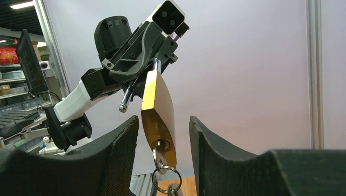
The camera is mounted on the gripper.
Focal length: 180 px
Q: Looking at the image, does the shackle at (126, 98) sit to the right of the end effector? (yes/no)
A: no
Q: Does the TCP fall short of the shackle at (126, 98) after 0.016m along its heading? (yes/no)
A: yes
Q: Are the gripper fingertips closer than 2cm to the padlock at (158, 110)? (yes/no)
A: no
